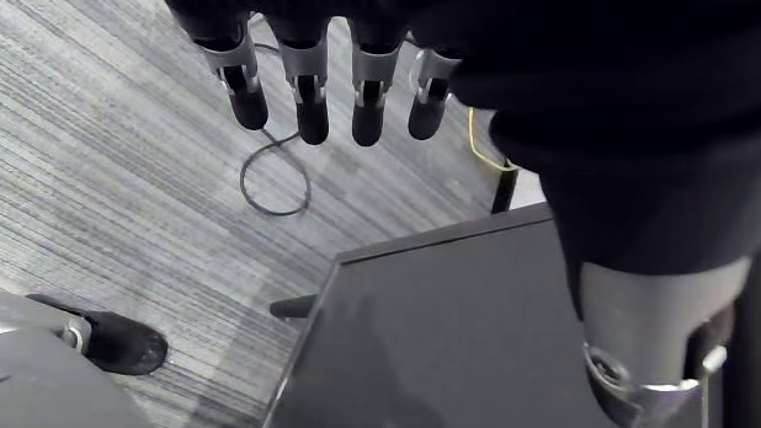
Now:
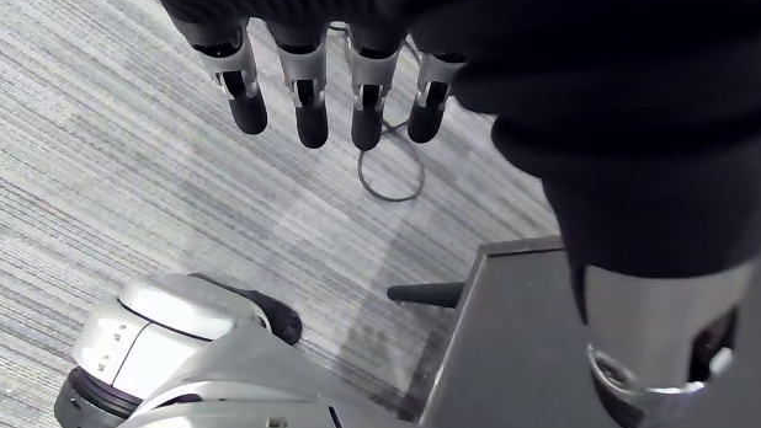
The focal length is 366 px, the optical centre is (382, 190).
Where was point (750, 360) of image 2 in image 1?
[489, 335]
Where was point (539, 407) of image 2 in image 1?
[348, 402]
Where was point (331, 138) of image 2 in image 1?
[212, 149]
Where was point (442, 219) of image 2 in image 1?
[333, 232]
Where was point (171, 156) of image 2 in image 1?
[13, 165]
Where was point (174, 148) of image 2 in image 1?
[17, 155]
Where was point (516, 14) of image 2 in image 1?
on the gripper
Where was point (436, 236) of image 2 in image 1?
[326, 250]
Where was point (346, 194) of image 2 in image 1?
[226, 208]
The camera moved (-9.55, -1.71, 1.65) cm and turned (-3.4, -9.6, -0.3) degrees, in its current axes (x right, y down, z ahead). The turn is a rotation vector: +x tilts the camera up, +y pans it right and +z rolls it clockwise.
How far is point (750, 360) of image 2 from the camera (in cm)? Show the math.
Match in image 1: (489, 335)
Lens distortion: too large to triangulate
Estimated depth ≈ 18.6 cm
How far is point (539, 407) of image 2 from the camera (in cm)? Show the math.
Match in image 1: (348, 402)
Lens distortion: small
Without the rotation = (348, 402) rotated by (3.4, 9.6, 0.3) degrees = (409, 374)
Disparity in x = 409 − 539 = -130 px
Pixels from centre = 409 − 382 = 27 px
Depth = (focal length × move right − pixels from centre × move ahead) ÷ disparity = (366 × (-9.55) − 27 × 1.65) ÷ (-130) = (-3495.3 − 44.55) ÷ (-130) = -3539.85 ÷ (-130) = 27.2 cm
